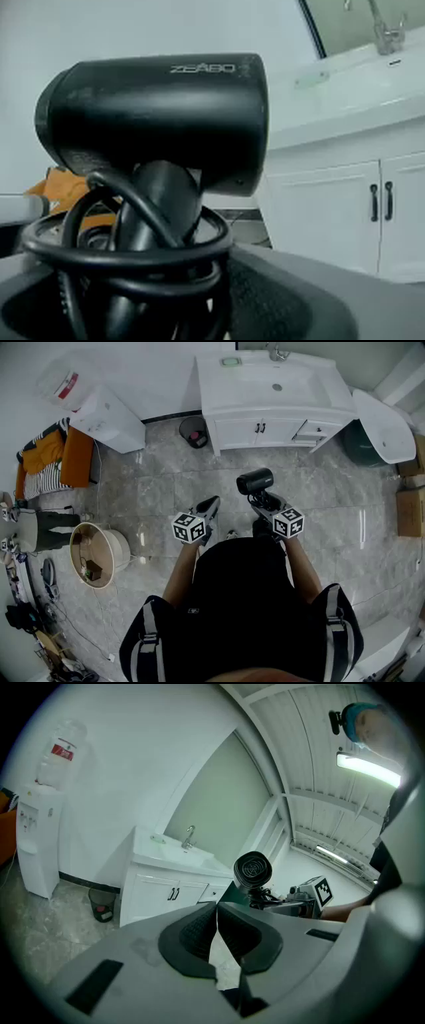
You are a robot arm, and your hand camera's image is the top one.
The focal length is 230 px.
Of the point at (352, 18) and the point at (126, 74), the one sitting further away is the point at (352, 18).
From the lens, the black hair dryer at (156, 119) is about 10.2 centimeters away.
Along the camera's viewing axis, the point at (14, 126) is 266.7 centimeters out.
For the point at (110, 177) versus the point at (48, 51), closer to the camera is the point at (110, 177).
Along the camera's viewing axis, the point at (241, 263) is 9.4 centimeters out.
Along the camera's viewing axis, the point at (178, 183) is 10.5 centimeters out.
